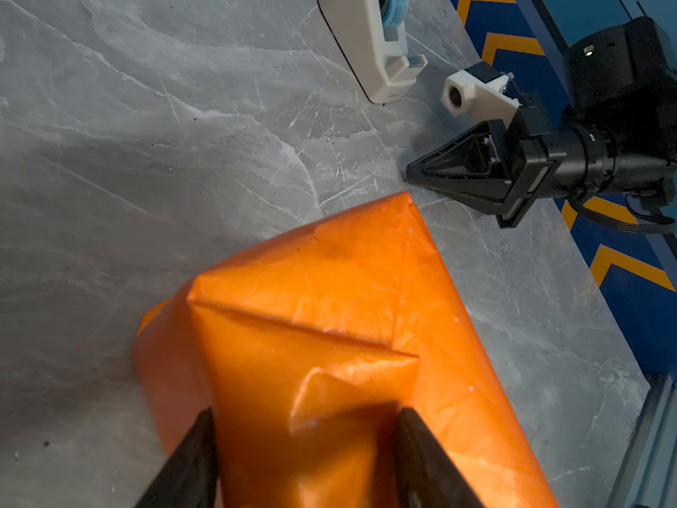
fingertips to the orange paper at 322,332, forward component along the gripper's axis only?
about 0.7 cm

What's the lateral misalignment of the orange paper at 322,332 relative to the jaws?
0.4 cm to the right

Gripper-frame vertical error to the orange paper at 322,332?
2.5 cm up

